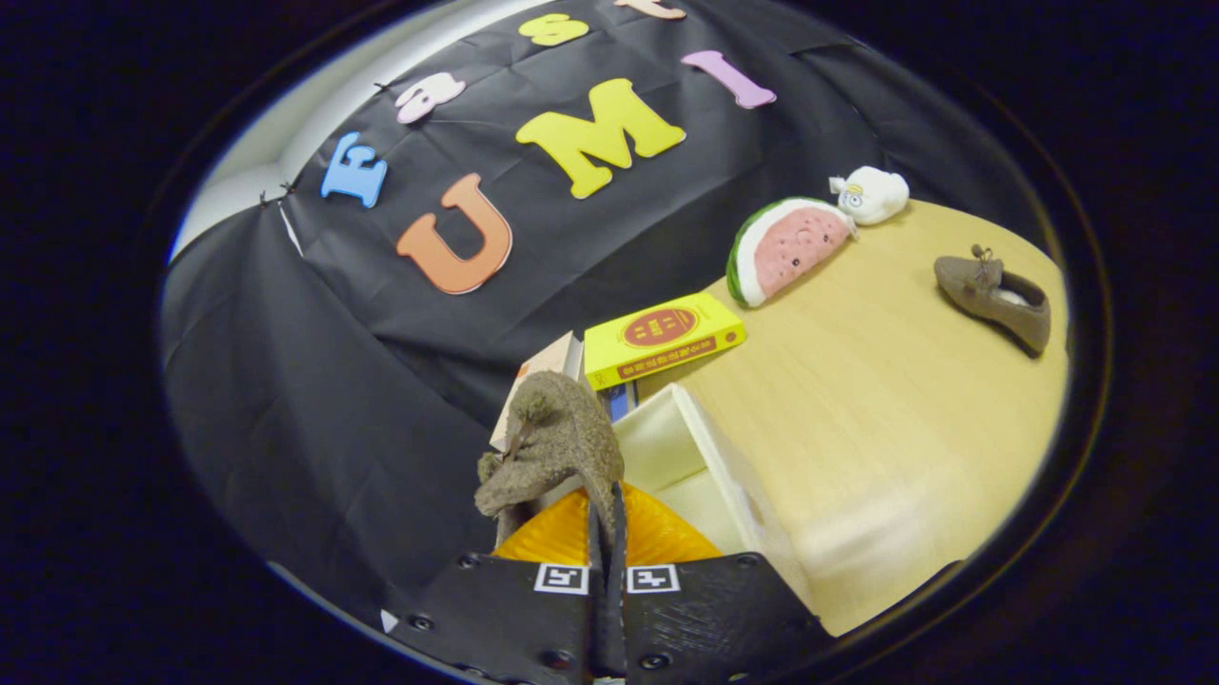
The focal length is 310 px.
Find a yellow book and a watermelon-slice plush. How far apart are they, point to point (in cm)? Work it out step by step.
Yellow book: pixel (663, 339), depth ≈ 49.6 cm
Watermelon-slice plush: pixel (786, 249), depth ≈ 45.9 cm
Offset across the image ≈ 28.9 cm
Depth offset = 49.6 - 45.9 = 3.7 cm
Total distance = sqrt(offset across the image^2 + depth offset^2) = sqrt(28.9^2 + 3.7^2) = 29.1 cm
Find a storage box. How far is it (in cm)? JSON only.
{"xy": [709, 456], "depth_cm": 17.7}
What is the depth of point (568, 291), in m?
0.799
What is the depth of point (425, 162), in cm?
58.4
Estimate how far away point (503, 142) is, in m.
0.583
